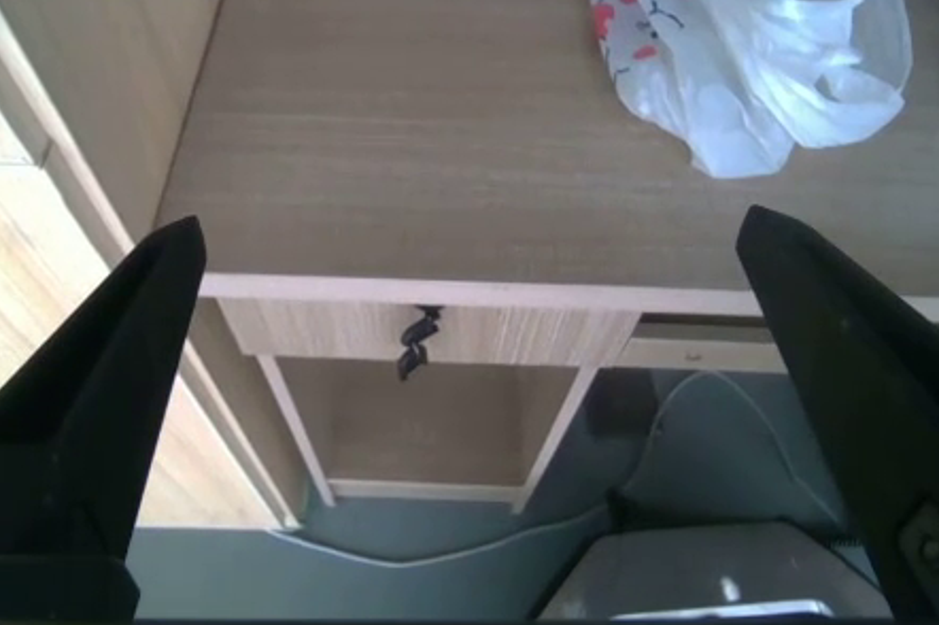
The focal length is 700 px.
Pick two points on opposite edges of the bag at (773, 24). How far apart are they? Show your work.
True size ≈ 21.0 cm
Edges: (595, 24), (908, 24)
Apparent size = 908 − 595 = 313 px
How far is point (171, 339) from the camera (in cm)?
11.4
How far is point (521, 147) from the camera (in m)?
0.469
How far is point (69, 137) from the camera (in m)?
0.319
